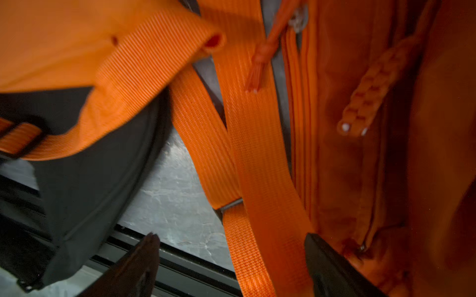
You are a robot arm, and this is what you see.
The orange strap near (257, 154): still ahead of the fingertips after they advance 3.1 inches in the direction they face?
No
right shift needed to reach the orange strap near (257, 154)?
Yes
